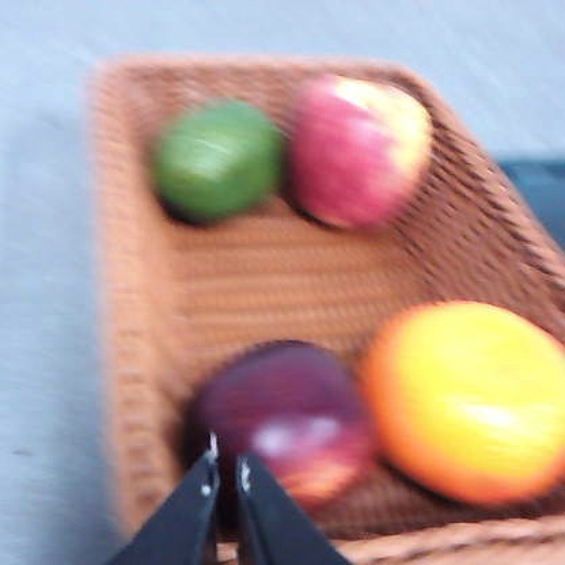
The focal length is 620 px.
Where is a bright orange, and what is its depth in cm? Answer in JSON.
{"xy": [480, 399], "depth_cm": 20.9}
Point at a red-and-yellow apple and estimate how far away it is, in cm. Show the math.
Location: (361, 132)
Edges: (346, 228), (370, 82)
Apparent span = sqrt((370 - 346)^2 + (228 - 82)^2) = 148 px
True span ≈ 7.8 cm
Depth = focal length * true span / apparent span = 620 * 7.8 / 148 = 32.7 cm
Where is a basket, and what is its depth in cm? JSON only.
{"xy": [193, 295], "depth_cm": 30.8}
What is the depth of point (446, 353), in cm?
22.1
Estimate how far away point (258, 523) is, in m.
0.096
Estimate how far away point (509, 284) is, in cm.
28.4
